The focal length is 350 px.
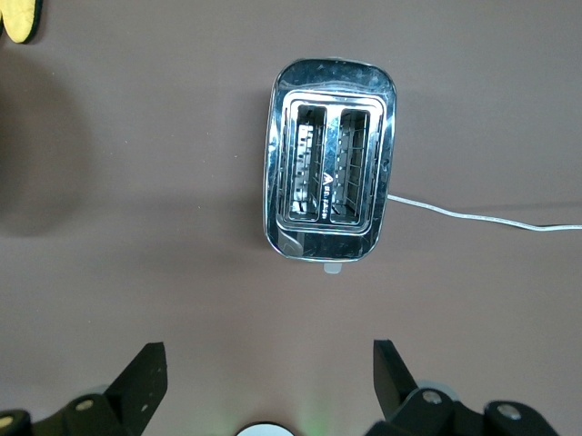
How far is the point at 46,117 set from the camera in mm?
581

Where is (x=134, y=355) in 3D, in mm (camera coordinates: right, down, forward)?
(-305, 262, 670)

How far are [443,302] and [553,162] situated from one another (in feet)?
1.028

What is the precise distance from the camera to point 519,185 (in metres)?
0.615

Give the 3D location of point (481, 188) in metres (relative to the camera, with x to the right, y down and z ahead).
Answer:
(0.332, -0.055, 0.616)

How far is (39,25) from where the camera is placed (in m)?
0.557

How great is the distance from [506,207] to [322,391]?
490 mm

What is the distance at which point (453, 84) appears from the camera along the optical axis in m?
0.582

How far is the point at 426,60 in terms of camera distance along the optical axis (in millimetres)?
575

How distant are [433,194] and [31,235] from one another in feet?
2.349

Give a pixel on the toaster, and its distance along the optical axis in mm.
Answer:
(328, 172), 432 mm

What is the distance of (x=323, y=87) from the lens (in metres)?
0.408

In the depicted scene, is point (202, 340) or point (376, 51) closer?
point (376, 51)

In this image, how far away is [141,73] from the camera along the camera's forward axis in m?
0.572

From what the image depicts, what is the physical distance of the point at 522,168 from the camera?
2.001 ft

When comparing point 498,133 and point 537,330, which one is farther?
point 537,330

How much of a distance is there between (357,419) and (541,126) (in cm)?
64.3

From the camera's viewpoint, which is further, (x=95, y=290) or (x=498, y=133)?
(x=95, y=290)
